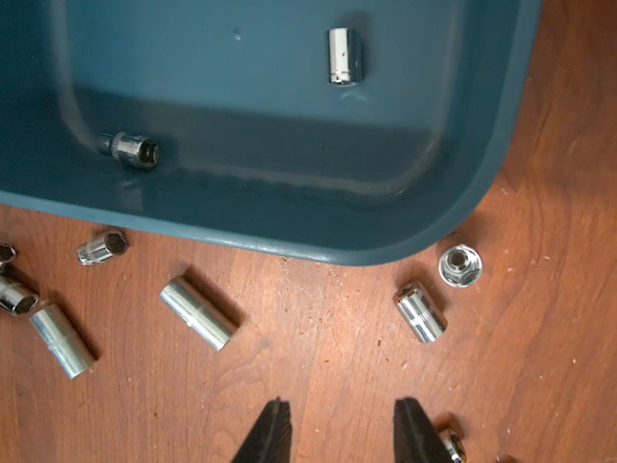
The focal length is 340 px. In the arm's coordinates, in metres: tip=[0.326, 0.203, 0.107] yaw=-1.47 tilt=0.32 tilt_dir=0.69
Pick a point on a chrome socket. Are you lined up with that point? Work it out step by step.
Chrome socket: at (202, 316)
Where the gripper would land: (382, 289)
Gap right in the image ≈ -0.102 m
Gap up in the image ≈ -0.019 m
Image right, in the arm's axes = (cos(yaw), sin(yaw)) = (cos(-1.47), sin(-1.47)) = (0.101, -0.995)
Image up, in the arm's axes = (-sin(yaw), cos(yaw)) = (0.995, 0.101)
Move = gap right · image right + gap up · image up = -0.102 · (0.101, -0.995) + (-0.019) · (0.995, 0.101) = (-0.029, 0.100) m
New position = tip + move = (0.326, 0.203) + (-0.029, 0.100) = (0.297, 0.303) m
Distance to move = √((-0.029)² + 0.100²) = 0.104 m
Lined up (within 0.02 m)? 0.104 ≥ 0.02, so no
